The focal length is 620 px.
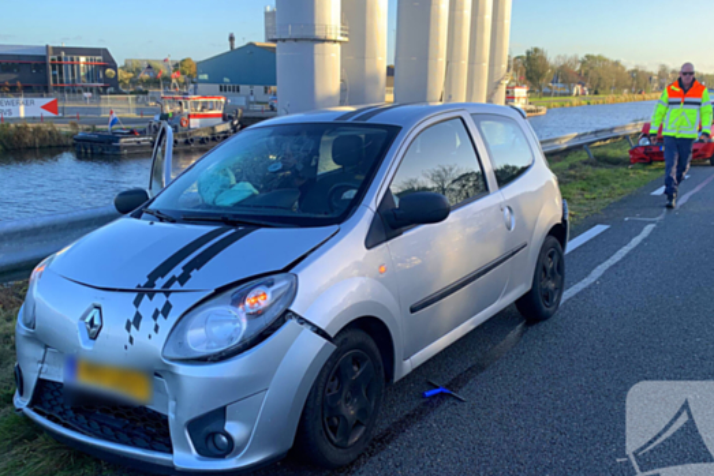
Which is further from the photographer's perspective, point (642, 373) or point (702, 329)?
point (702, 329)

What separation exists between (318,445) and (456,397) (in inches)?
46.8

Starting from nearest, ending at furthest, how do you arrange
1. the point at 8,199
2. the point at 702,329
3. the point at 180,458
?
the point at 180,458
the point at 702,329
the point at 8,199

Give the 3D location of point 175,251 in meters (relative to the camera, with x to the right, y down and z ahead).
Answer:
(-0.84, 0.06, 2.89)

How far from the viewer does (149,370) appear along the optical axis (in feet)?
8.32

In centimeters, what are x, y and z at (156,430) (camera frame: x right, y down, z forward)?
(-82, 79, 259)

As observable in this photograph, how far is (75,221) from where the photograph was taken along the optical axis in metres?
5.46

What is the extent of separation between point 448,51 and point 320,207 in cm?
5436

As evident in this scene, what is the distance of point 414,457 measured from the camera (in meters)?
3.11

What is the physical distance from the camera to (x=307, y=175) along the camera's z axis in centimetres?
360

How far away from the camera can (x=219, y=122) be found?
150ft

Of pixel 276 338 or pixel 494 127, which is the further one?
pixel 494 127

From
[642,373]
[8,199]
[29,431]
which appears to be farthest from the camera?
[8,199]

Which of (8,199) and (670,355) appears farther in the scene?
(8,199)

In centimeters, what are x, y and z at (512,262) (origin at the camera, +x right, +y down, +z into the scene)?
(108, 17, 432)

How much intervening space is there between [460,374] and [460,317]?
0.46m

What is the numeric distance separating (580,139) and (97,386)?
635 inches

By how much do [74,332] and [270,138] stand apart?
1.79m

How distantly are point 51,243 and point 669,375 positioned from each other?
15.8 feet

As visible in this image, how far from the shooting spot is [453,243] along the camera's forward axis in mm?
3618

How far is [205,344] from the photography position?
2.53m

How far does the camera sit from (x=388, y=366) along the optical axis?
3260mm

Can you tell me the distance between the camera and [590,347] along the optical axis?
4.45 m
